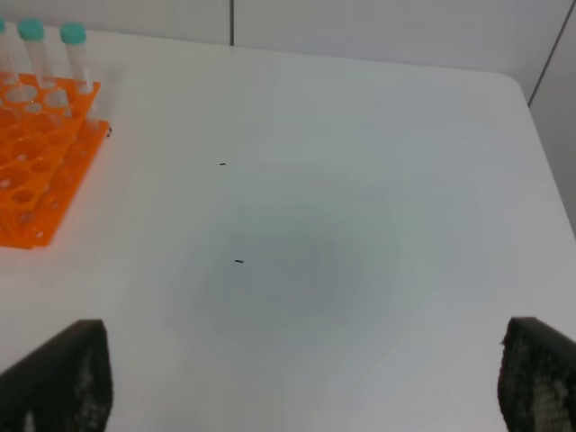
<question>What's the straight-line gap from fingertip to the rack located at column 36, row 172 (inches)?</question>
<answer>16.1 in</answer>
